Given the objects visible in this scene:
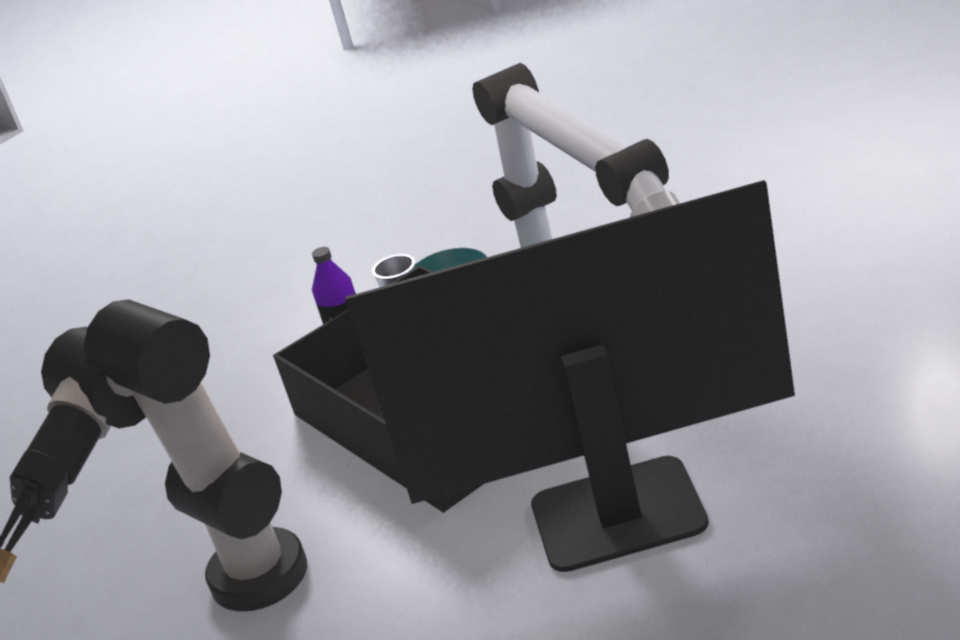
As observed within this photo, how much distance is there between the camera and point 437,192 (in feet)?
9.576

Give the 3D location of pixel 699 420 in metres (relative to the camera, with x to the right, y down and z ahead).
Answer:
(0.289, 0.132, 1.940)

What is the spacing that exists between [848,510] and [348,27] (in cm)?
229.0

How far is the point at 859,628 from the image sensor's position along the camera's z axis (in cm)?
174.2

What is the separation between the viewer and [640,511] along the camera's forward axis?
6.458 feet

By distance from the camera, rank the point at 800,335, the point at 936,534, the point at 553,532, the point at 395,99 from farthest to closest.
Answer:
1. the point at 395,99
2. the point at 800,335
3. the point at 553,532
4. the point at 936,534

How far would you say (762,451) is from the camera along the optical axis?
204.7 centimetres

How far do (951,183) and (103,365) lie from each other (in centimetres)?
148.4

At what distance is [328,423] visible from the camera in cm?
227.4

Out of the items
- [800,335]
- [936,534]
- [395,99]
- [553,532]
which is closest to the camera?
[936,534]

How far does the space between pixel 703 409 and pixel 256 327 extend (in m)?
0.995

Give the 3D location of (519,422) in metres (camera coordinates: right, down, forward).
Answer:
(0.051, 0.132, 1.895)

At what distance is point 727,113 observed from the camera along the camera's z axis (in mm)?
2924

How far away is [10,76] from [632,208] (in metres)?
2.527

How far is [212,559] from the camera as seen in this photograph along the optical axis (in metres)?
2.062

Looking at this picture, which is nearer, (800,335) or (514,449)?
(514,449)

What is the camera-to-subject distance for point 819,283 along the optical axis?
7.738 ft

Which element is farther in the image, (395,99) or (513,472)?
(395,99)

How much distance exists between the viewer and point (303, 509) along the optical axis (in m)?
2.168

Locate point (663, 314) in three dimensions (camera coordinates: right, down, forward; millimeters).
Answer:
(230, -7, 1846)

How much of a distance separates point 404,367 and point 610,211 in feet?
3.194

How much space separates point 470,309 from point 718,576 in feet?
1.529

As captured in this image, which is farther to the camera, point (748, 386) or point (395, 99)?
point (395, 99)
